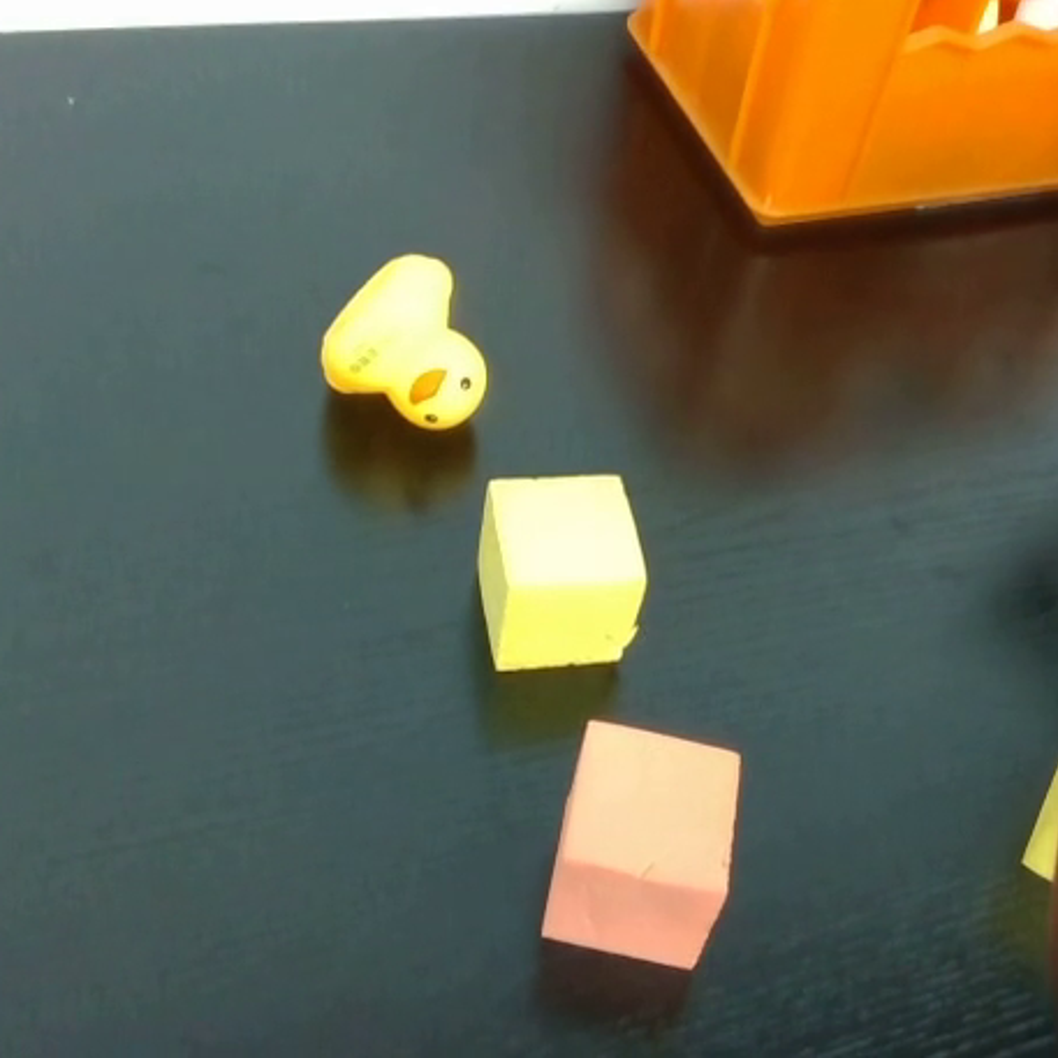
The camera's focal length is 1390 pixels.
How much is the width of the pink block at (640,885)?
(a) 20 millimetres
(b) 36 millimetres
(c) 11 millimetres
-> (b) 36 millimetres
